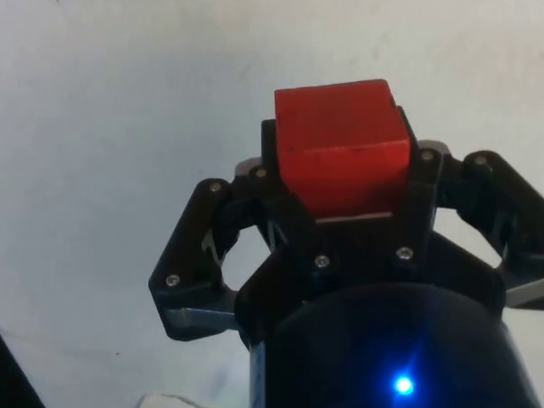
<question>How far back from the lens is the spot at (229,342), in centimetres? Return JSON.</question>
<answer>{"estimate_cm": 63.4}</answer>
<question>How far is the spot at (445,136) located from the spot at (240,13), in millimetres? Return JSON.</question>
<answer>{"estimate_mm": 197}</answer>
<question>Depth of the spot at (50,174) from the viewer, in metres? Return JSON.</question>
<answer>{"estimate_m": 0.481}</answer>
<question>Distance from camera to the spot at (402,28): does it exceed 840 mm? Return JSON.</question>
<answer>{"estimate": false}</answer>
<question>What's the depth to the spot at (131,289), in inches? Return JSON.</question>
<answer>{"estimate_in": 22.7}</answer>
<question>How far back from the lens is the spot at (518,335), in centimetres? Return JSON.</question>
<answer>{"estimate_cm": 63.6}</answer>
